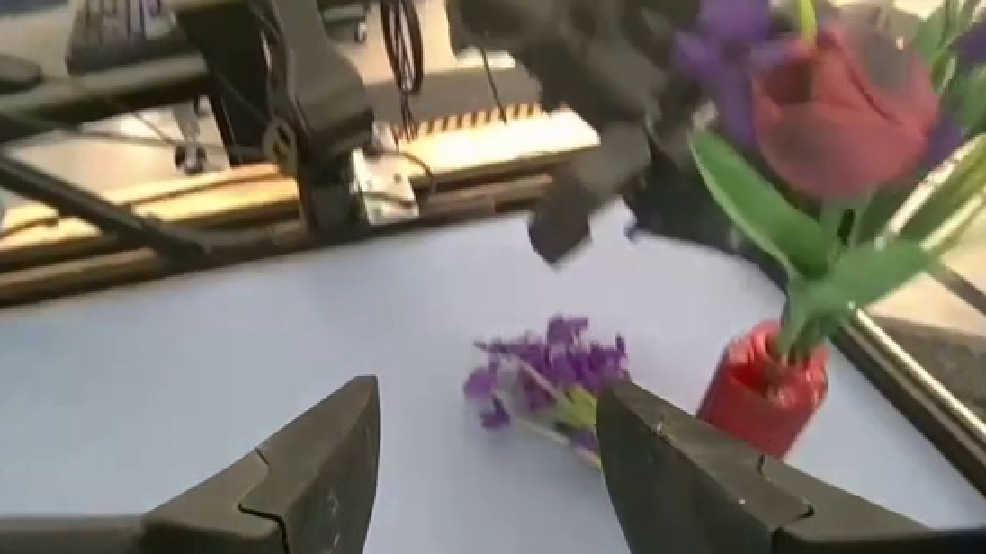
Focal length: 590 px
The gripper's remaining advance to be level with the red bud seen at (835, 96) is 9.6 centimeters.
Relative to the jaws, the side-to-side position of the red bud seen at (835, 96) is 11.4 centimeters to the right.
